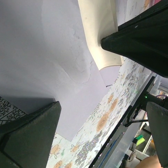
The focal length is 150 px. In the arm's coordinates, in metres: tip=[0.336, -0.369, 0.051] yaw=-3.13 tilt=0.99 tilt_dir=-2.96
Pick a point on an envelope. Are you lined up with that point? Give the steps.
Envelope: pixel (24, 52)
Spot straight below the gripper: (72, 89)
Offset right in the picture ~ -0.036 m
Offset up in the picture ~ 0.062 m
Picture right, in the arm's axes = (cos(yaw), sin(yaw)) = (cos(-3.13), sin(-3.13)) = (-1.000, -0.012)
Picture up, in the arm's axes = (-sin(yaw), cos(yaw)) = (0.012, -1.000)
Move = offset right * picture right + offset up * picture up = -0.036 * (-1.000, -0.012) + 0.062 * (0.012, -1.000) = (0.037, -0.062) m
Goal = tip + move = (0.336, -0.369) + (0.037, -0.062) = (0.373, -0.431) m
Distance to move = sqrt(0.037**2 + (-0.062)**2) = 0.072 m
Lined up (within 0.02 m)? 0.072 >= 0.02, so no
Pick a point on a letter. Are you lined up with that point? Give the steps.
Letter: pixel (99, 31)
Spot straight below the gripper: (72, 89)
Offset right in the picture ~ 0.042 m
Offset up in the picture ~ 0.053 m
Picture right, in the arm's axes = (cos(yaw), sin(yaw)) = (cos(-3.13), sin(-3.13)) = (-1.000, -0.012)
Picture up, in the arm's axes = (-sin(yaw), cos(yaw)) = (0.012, -1.000)
Move = offset right * picture right + offset up * picture up = 0.042 * (-1.000, -0.012) + 0.053 * (0.012, -1.000) = (-0.041, -0.054) m
Goal = tip + move = (0.336, -0.369) + (-0.041, -0.054) = (0.295, -0.423) m
Distance to move = sqrt((-0.041)**2 + (-0.054)**2) = 0.068 m
Lined up (within 0.02 m)? 0.068 >= 0.02, so no
